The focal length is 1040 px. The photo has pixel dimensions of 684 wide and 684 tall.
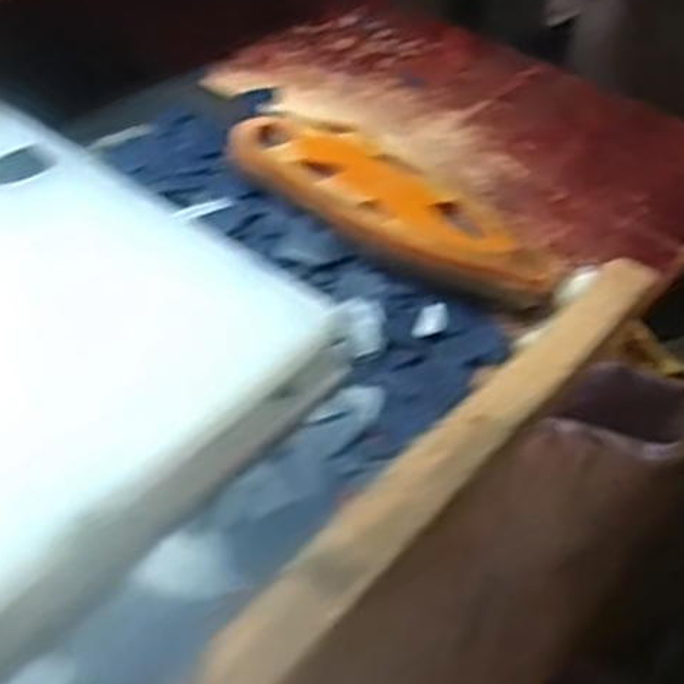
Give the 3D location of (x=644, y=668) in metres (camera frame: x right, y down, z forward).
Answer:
(0.339, 0.361, 1.209)

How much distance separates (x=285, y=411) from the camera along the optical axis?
58.6cm

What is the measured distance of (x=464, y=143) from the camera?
811 mm

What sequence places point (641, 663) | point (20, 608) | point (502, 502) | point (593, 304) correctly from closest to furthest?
point (20, 608)
point (593, 304)
point (502, 502)
point (641, 663)

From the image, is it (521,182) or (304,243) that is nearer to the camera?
(304,243)

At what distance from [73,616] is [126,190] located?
0.266 meters

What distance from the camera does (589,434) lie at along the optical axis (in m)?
0.974

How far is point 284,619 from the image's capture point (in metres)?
0.487

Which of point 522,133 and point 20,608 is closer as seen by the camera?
point 20,608

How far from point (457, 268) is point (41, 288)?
246 mm

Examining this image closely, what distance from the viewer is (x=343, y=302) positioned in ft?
2.104

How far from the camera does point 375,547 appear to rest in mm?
529

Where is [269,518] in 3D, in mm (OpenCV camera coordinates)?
(-36, 87, 543)

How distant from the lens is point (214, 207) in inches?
27.65

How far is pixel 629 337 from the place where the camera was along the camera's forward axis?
1.245m

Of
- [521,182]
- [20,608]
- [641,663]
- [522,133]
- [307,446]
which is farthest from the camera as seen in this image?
[641,663]

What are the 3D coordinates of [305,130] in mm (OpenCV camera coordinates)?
(-26, -155, 755)

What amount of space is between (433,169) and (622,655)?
0.696 metres

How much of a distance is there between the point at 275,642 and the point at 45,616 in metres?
0.100

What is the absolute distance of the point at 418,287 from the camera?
0.651m

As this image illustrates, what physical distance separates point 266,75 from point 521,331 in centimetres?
33.7

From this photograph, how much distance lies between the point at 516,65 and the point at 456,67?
5.9 centimetres

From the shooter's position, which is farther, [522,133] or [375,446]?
[522,133]
